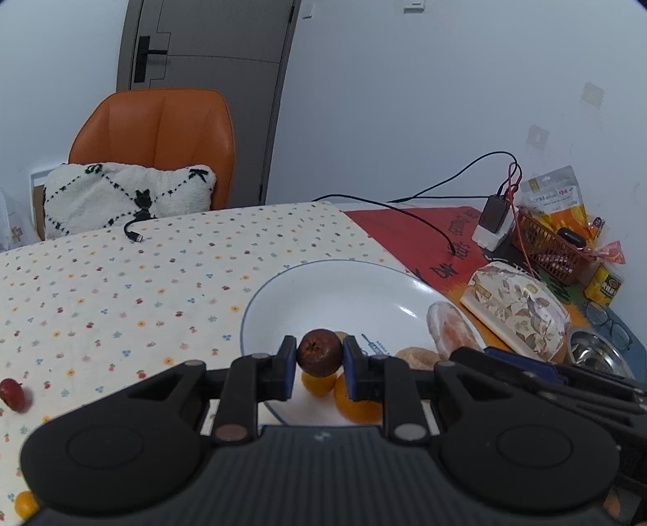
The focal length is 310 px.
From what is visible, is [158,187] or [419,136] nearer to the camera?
[158,187]

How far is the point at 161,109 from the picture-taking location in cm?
68.2

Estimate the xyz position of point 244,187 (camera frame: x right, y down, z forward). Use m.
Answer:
(-0.478, -0.462, 1.785)

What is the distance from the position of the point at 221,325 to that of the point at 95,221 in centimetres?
55.8

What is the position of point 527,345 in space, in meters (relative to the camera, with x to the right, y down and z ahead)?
(0.233, 0.093, 0.283)

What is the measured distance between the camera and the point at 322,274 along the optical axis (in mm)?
295

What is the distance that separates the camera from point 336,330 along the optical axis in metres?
0.27

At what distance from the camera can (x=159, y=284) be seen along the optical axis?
0.926 feet

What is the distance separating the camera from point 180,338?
9.24 inches

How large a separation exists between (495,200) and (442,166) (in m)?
0.40

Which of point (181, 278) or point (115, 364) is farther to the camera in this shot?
point (181, 278)

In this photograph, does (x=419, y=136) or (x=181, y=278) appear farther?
(x=419, y=136)

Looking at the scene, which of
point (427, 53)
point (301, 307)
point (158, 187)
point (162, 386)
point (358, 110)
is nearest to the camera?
point (162, 386)

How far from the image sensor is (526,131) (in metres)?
0.61

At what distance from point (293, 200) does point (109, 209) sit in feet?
3.66

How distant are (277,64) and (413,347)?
1.70 m

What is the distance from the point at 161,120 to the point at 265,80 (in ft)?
3.26

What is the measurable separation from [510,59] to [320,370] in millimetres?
904

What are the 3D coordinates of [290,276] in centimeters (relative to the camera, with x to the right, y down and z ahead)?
(-3.0, 1.2, 27.6)

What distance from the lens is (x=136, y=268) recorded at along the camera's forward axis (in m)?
0.29

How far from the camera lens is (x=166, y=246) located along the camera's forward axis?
0.34 metres

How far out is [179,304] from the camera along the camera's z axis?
0.27 m

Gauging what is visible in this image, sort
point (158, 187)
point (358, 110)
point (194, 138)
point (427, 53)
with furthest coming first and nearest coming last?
point (358, 110) > point (427, 53) > point (194, 138) > point (158, 187)
